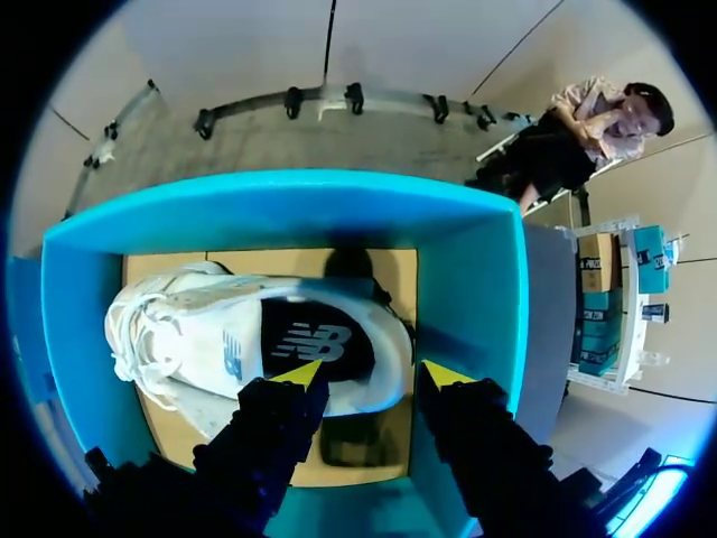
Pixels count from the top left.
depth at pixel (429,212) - 114 mm
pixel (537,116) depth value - 1168 mm
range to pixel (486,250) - 124 mm
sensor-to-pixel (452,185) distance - 95 mm
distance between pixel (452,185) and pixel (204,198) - 108 mm
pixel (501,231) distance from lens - 110 mm
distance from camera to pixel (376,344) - 106 mm
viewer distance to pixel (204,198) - 78 mm
